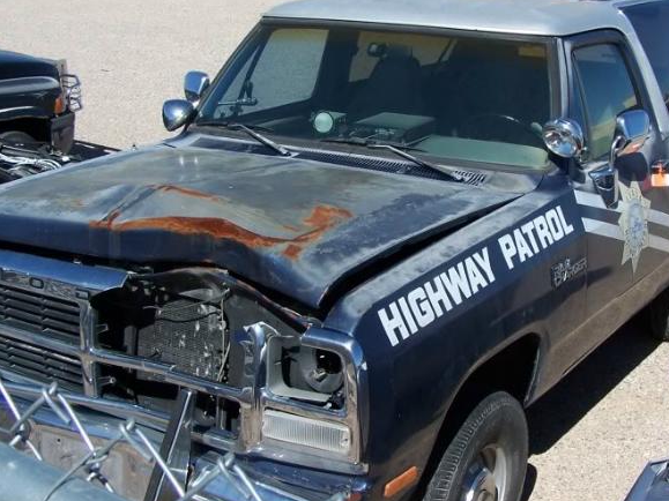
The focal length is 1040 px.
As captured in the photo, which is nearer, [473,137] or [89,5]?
[473,137]

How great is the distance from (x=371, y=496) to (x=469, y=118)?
6.03 feet

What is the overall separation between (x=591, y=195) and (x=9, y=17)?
15490 millimetres

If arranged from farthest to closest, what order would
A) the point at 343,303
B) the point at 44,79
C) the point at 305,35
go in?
the point at 44,79 → the point at 305,35 → the point at 343,303

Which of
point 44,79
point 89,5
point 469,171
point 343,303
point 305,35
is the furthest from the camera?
point 89,5

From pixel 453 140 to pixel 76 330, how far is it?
168cm

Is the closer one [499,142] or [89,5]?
[499,142]

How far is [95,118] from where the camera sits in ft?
34.7

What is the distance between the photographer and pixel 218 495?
9.48 ft

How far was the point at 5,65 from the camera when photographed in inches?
298

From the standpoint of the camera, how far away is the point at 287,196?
3577mm

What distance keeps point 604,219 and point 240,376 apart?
182 centimetres

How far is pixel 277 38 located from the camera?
15.6ft

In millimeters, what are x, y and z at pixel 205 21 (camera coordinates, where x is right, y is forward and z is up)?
(-2211, 17790, 3923)

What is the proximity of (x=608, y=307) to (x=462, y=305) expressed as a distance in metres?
1.30

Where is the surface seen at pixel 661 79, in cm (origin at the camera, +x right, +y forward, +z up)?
(161, 499, 84)

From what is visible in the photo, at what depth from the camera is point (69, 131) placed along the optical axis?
314 inches

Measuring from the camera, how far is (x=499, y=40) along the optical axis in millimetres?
4235

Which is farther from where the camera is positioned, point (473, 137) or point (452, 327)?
point (473, 137)

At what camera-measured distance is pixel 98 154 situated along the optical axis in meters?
8.00

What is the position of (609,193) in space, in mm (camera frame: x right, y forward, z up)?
(1112, 4138, 230)

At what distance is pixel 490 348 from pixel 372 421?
26.2 inches

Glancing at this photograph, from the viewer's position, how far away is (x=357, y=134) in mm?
4274
